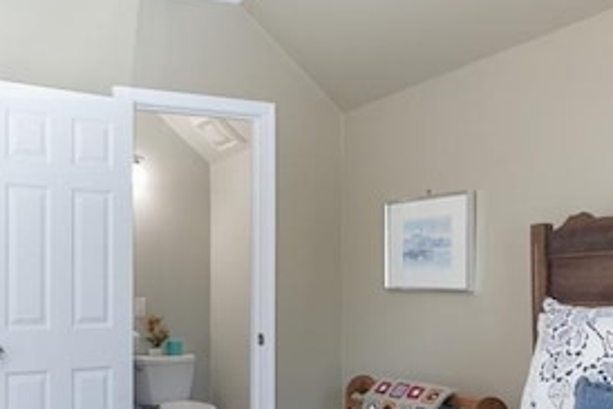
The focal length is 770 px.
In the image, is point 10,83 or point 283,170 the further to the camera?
point 283,170

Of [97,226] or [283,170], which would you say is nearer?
[97,226]

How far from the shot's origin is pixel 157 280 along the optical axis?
17.7 ft

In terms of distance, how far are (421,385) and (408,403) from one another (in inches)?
6.4

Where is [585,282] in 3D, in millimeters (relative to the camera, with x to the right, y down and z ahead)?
(985, 294, 2896)

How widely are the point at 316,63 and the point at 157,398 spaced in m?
2.30

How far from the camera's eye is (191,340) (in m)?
5.45

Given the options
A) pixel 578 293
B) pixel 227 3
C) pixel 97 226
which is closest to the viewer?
pixel 578 293

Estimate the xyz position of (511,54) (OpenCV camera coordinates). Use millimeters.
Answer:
(837, -609, 3484)

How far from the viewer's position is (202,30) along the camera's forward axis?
13.2 feet

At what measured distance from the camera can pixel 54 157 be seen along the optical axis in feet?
11.1

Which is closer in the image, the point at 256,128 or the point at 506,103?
the point at 506,103

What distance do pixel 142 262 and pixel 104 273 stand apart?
1.91m

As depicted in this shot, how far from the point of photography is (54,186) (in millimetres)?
3365

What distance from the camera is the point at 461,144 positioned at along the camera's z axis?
145 inches

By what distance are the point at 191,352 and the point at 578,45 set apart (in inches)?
131

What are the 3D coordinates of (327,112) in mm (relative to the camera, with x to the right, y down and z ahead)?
(99, -493, 4425)

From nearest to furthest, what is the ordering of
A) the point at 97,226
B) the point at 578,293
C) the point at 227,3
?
1. the point at 578,293
2. the point at 97,226
3. the point at 227,3

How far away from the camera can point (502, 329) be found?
11.0ft

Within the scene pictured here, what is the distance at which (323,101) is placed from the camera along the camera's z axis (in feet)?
14.5

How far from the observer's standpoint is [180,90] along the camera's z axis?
154 inches

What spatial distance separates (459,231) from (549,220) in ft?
1.49

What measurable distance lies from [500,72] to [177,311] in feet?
9.53
